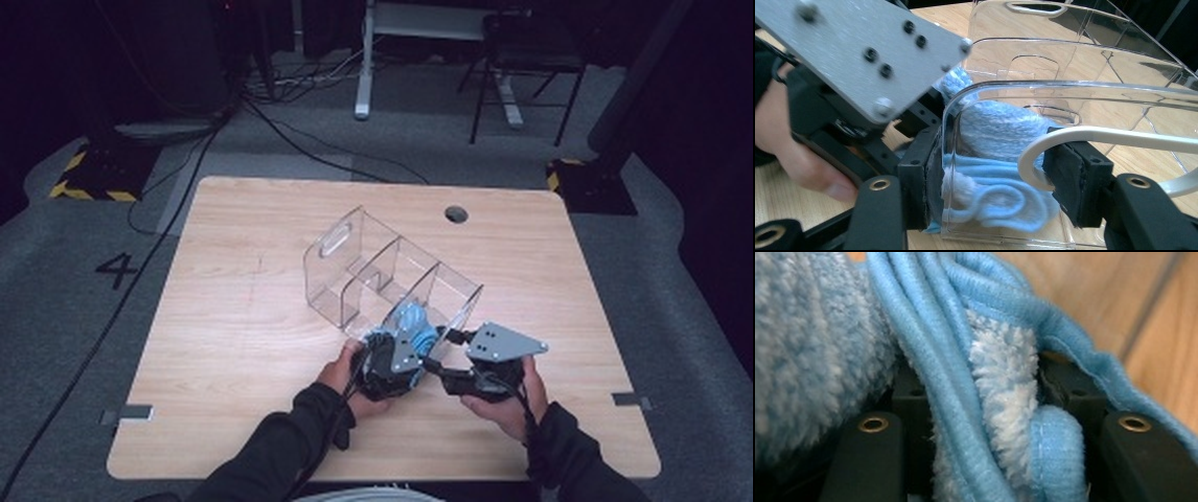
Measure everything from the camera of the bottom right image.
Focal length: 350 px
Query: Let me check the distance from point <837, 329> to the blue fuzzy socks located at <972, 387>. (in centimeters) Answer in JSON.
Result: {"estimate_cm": 2.9}
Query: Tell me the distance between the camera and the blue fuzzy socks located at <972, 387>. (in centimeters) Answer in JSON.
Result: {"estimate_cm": 7.1}
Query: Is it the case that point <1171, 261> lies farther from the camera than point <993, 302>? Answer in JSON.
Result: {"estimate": true}
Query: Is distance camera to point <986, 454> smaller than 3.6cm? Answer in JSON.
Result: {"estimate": false}
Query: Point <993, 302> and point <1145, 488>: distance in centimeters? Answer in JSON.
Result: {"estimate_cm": 4.9}
